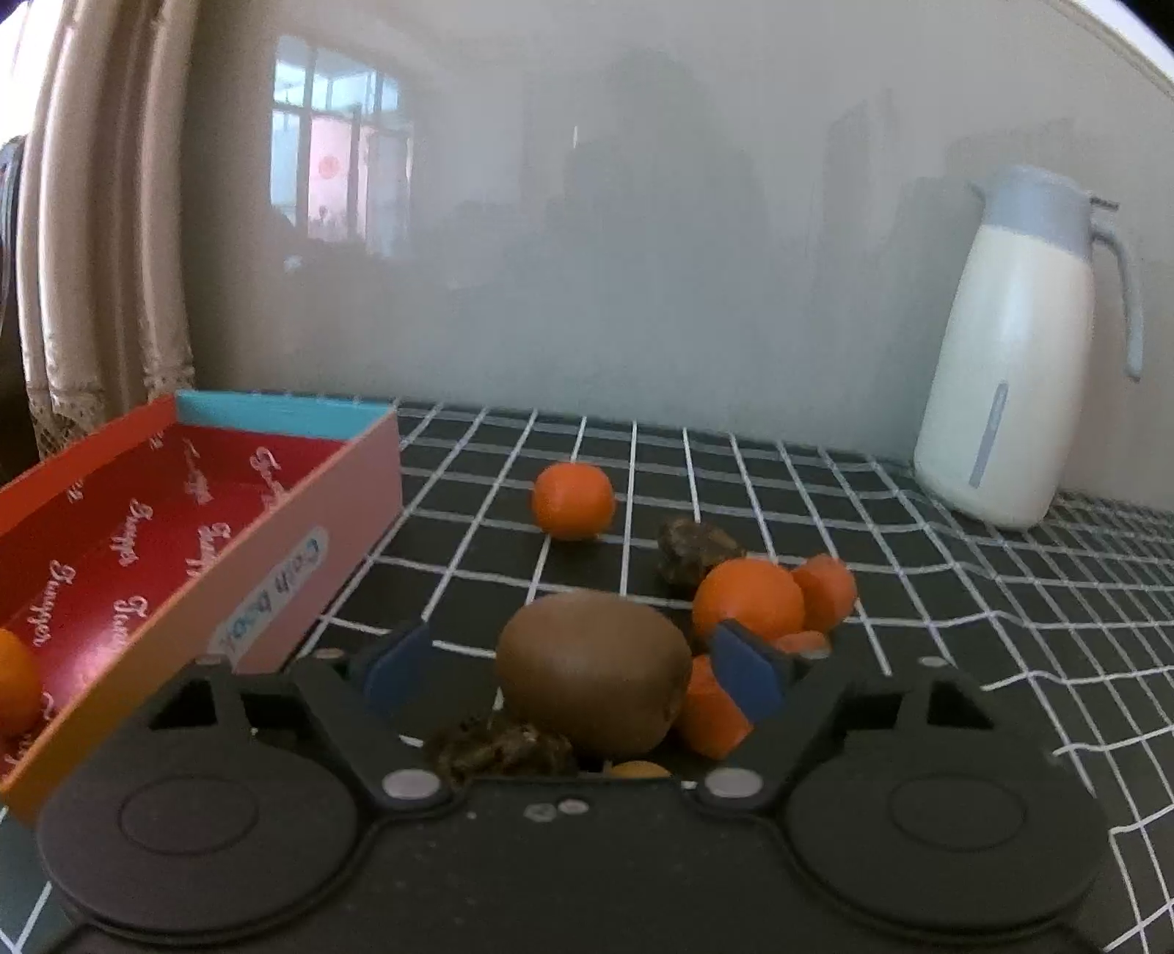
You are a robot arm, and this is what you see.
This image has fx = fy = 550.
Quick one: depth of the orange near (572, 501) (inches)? 9.9 inches
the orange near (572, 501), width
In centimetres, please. 4.0 centimetres
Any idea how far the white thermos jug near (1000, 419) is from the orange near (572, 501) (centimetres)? 29.8 centimetres
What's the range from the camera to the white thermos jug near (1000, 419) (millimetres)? 287 millimetres
